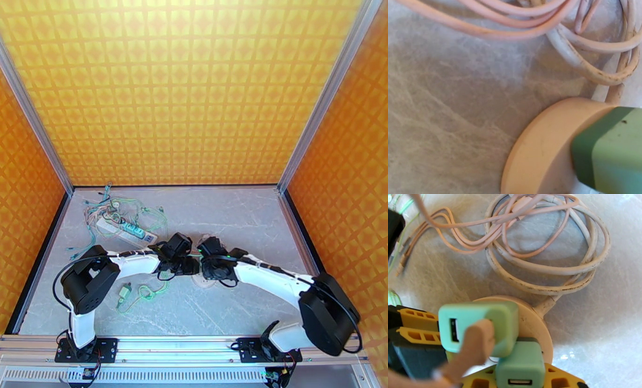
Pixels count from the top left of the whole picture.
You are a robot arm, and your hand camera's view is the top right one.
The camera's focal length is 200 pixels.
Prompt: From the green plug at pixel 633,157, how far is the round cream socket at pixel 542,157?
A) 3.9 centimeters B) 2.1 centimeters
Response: A) 3.9 centimeters

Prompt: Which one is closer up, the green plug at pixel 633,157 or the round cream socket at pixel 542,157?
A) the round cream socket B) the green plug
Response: B) the green plug

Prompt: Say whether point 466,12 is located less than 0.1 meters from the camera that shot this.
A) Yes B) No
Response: A) Yes

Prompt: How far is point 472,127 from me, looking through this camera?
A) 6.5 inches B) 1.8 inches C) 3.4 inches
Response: C) 3.4 inches

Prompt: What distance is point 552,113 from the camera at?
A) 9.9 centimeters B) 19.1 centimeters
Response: A) 9.9 centimeters

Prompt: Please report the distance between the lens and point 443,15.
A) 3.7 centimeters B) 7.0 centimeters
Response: B) 7.0 centimeters

